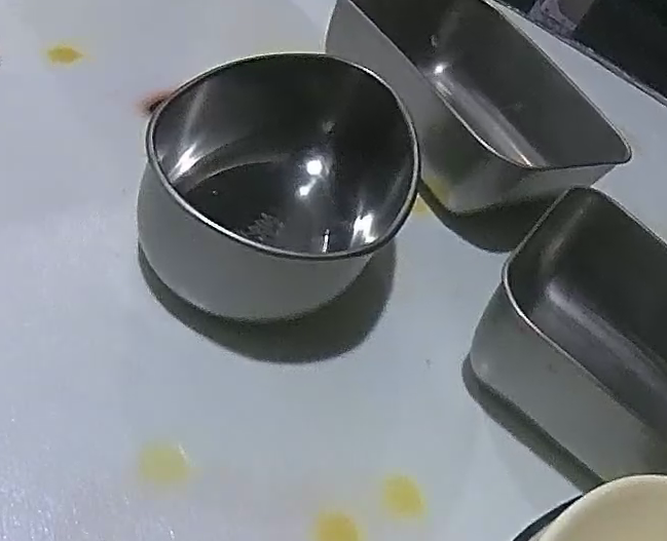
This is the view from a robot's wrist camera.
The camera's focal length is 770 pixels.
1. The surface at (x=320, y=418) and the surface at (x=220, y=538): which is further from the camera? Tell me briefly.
The surface at (x=320, y=418) is further.
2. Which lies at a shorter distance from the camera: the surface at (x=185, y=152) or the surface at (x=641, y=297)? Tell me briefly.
That's the surface at (x=185, y=152).
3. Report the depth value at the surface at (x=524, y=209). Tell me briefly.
Somewhere near 370 mm.
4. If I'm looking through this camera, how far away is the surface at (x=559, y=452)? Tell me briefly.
Roughly 272 mm from the viewpoint.
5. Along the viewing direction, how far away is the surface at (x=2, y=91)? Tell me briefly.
About 293 mm.
